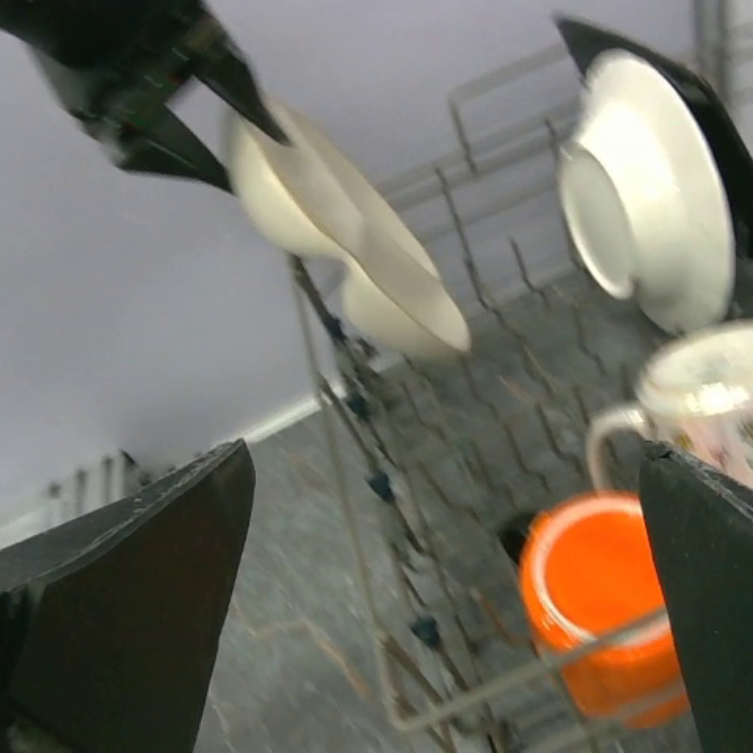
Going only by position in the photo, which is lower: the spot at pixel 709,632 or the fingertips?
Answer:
the spot at pixel 709,632
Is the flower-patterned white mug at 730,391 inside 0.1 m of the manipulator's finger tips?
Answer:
nope
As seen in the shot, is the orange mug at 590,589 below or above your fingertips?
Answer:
below
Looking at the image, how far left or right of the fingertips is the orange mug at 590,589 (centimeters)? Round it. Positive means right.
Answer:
+6
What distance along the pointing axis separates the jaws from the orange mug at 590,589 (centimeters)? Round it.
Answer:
4
